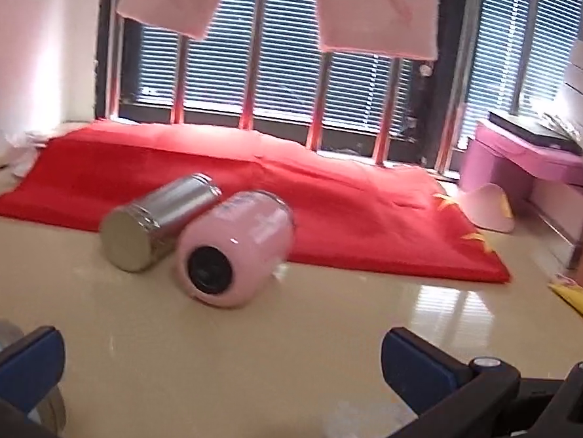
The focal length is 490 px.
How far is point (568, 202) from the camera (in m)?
0.610
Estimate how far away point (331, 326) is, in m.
0.417
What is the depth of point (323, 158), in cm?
80.2
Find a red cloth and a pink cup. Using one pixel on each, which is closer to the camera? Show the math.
Red cloth: pixel (359, 217), depth ~ 63.0 cm
Pink cup: pixel (228, 252), depth ~ 40.6 cm
Depths: 40.6 < 63.0
Closer to the camera: pink cup
